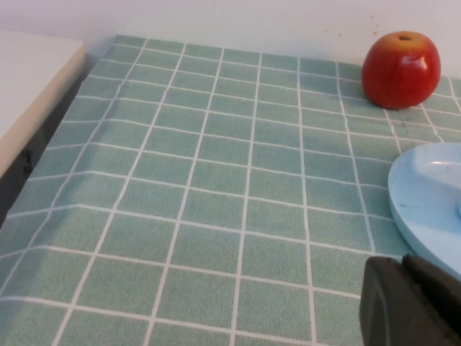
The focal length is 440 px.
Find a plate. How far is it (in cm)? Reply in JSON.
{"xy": [425, 176], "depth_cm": 40.2}
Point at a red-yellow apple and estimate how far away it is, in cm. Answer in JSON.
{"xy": [400, 68], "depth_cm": 46.1}
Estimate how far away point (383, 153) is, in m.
0.43
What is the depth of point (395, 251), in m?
0.33
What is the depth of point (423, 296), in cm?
9.2
